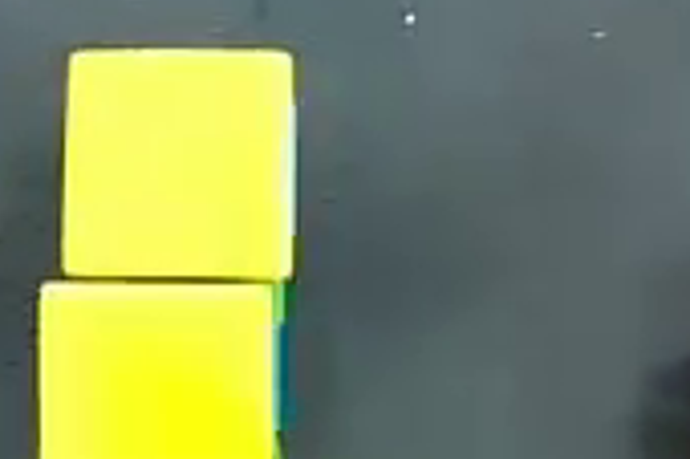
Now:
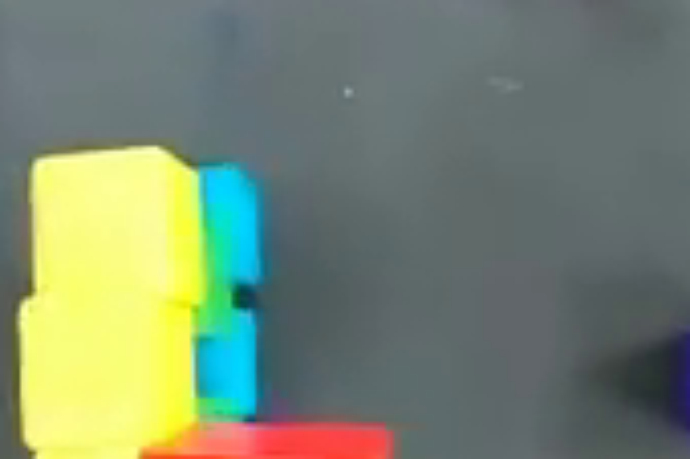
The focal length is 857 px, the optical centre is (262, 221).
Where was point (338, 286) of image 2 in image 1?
[388, 253]
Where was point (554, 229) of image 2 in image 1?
[635, 203]
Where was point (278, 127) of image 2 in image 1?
[320, 50]
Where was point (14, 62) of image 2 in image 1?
out of view
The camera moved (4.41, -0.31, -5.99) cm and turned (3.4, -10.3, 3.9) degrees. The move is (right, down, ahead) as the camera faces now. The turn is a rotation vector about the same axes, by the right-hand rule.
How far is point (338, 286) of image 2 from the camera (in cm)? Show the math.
Match in image 1: (388, 253)
Lens distortion: small
Without the rotation = (388, 253) rotated by (-3.4, 10.3, -3.9) degrees = (556, 292)
Parallax in x = 556 - 338 = 218 px
Pixels from centre = 556 - 262 = 294 px
Depth = (focal length * move right - pixels from centre * move ahead) / parallax = (857 * 4.41 - 294 * (-5.99)) / 218 = (3779.37 - (-1761.06)) / 218 = 5540.43 / 218 = 25.4 cm
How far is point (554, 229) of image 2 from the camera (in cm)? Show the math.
Match in image 1: (635, 203)
Lens distortion: too large to triangulate
Depth: about 24.5 cm
